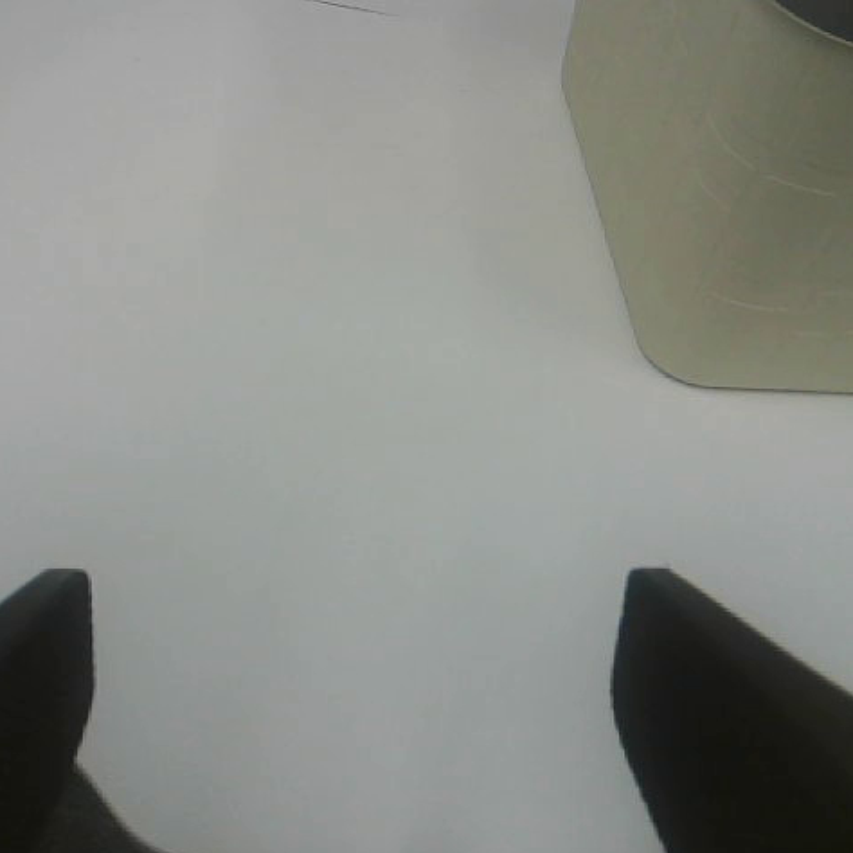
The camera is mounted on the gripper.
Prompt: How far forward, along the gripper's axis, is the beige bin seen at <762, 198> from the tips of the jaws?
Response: 0.274m

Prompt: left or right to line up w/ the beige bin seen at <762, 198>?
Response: Right

